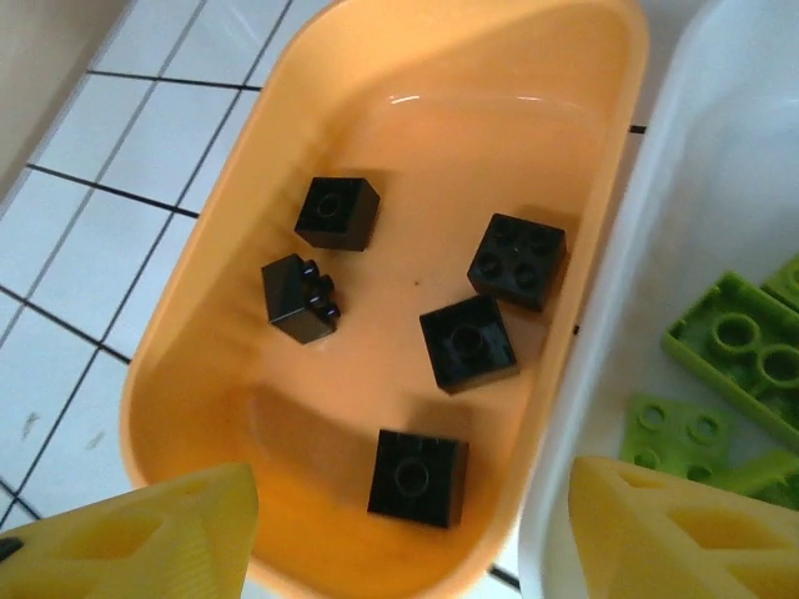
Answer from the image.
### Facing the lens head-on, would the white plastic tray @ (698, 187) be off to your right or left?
left

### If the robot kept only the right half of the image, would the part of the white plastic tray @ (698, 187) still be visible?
yes

